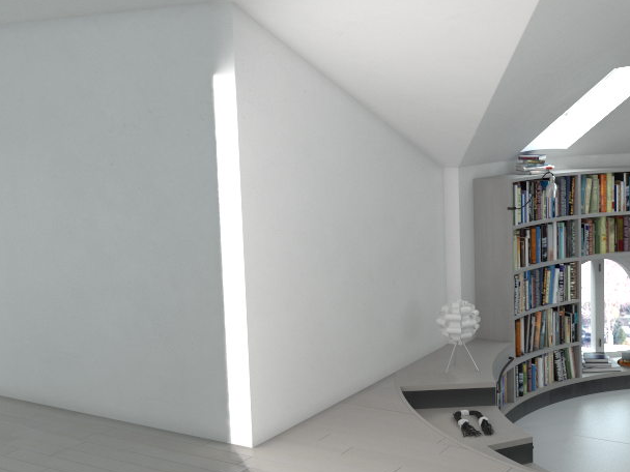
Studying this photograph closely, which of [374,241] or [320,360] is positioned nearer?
[320,360]

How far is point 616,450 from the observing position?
6.98 meters

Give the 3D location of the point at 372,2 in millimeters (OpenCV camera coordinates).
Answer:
(306, -1243, 4833)

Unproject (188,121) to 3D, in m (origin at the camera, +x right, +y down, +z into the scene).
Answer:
(-0.75, -0.68, 5.47)

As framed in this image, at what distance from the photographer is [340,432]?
572 centimetres

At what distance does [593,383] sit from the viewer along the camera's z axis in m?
8.32

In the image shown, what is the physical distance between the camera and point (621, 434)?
7.31m

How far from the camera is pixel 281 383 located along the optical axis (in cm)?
574

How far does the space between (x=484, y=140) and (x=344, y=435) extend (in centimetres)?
256

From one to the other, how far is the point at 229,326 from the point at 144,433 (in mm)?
974

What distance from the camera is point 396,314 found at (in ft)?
22.7

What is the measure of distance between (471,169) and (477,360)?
63.1 inches

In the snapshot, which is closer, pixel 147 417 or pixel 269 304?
pixel 269 304

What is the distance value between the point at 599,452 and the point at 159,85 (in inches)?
168

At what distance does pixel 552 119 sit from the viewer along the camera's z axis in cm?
744

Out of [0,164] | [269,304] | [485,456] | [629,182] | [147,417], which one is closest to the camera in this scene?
[485,456]

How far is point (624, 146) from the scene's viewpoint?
8.33m

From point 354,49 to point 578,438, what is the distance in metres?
3.77

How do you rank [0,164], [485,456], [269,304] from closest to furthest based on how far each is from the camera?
[485,456], [269,304], [0,164]

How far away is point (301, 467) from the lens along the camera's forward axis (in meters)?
5.20

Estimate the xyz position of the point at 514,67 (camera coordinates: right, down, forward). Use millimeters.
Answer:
(1190, -1004, 5384)

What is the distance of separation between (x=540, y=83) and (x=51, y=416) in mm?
3975

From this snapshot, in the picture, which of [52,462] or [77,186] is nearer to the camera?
[52,462]
